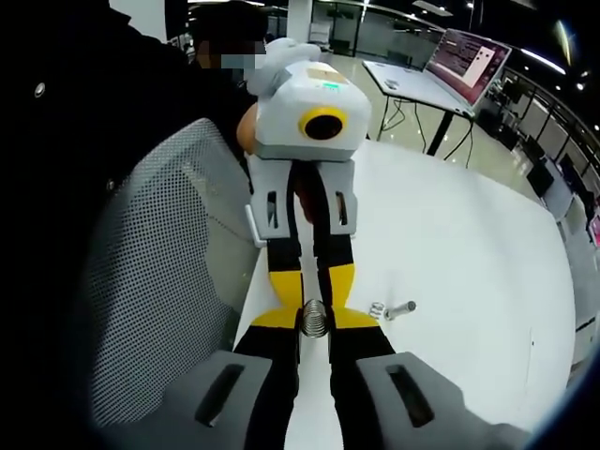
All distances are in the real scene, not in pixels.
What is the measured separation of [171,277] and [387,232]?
0.295 meters

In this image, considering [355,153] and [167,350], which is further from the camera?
[355,153]

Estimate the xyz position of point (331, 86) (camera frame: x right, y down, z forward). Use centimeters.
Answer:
(1.3, -7.2, 8.8)

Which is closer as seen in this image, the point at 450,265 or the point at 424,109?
the point at 450,265

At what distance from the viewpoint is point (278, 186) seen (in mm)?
137

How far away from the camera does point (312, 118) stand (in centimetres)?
9.9

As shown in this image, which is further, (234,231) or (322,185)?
(234,231)

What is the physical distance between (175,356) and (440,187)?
0.535m

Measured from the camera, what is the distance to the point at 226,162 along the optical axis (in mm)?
215

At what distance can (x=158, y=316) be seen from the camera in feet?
0.456

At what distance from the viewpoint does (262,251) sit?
0.267m

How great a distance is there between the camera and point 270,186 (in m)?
0.136

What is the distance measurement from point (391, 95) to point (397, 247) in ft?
1.058

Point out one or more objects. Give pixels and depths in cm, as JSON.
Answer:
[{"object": "small loose spring", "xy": [380, 310], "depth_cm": 22.3}]

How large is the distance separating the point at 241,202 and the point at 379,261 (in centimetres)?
20.5

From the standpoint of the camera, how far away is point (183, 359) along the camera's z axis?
151mm

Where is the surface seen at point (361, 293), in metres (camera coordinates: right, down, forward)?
(0.069, 0.092, 0.237)

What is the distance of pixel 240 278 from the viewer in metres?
0.255
